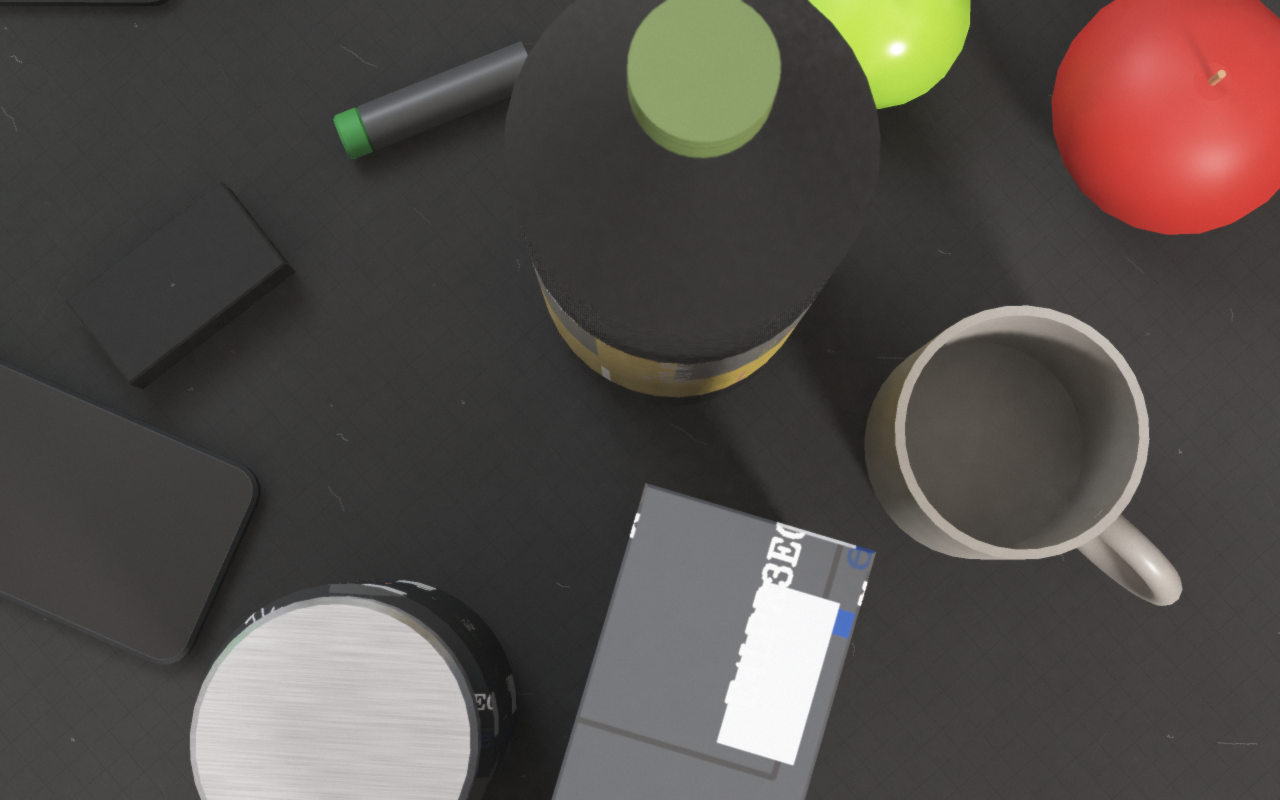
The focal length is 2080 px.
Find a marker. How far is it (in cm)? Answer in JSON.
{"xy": [431, 101], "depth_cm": 70.4}
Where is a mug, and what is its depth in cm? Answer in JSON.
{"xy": [1018, 446], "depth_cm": 70.9}
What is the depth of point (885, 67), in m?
0.671
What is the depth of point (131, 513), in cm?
70.1
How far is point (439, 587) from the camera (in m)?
0.708
